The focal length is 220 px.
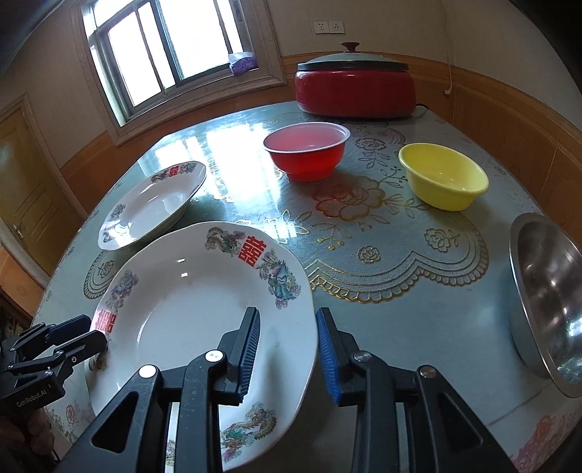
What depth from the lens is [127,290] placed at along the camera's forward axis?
6.80 inches

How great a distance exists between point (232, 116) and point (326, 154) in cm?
59.2

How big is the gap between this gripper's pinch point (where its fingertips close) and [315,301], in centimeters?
5.0

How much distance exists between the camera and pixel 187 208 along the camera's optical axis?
0.986ft

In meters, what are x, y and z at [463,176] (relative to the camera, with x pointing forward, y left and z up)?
(0.207, -0.227, 0.099)

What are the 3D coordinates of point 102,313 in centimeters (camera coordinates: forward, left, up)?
(15.2, 17.4, -5.6)

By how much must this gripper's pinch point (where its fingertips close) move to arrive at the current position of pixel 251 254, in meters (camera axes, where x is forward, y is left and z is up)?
(0.037, 0.028, 0.036)

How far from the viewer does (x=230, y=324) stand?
0.527ft

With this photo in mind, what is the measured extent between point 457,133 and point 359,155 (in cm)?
31.3

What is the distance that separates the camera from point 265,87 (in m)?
1.045

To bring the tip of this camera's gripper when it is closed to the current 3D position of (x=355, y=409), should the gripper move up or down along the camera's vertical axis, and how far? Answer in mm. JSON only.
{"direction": "down", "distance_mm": 65}

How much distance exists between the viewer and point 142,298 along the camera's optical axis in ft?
0.580

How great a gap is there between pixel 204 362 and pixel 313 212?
0.656ft

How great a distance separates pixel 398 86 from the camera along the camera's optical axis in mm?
344

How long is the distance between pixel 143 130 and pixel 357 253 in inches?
68.60

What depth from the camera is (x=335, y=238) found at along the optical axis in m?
0.212

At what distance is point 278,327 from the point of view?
12.9cm

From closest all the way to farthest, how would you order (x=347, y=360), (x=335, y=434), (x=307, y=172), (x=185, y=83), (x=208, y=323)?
(x=347, y=360), (x=335, y=434), (x=208, y=323), (x=307, y=172), (x=185, y=83)

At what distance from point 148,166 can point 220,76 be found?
101.8 centimetres

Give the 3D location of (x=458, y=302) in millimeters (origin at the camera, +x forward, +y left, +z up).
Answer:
(142, -142, -41)

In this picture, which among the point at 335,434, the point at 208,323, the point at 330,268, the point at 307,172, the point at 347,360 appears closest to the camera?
the point at 347,360

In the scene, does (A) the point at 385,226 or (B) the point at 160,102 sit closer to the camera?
(A) the point at 385,226

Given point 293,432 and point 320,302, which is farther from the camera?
point 320,302

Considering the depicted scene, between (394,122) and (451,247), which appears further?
(394,122)

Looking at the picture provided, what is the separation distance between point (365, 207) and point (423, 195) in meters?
0.070

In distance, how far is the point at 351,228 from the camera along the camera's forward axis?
217 mm

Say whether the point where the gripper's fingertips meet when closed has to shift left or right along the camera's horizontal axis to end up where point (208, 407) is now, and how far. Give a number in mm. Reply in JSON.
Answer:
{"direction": "left", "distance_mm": 24}
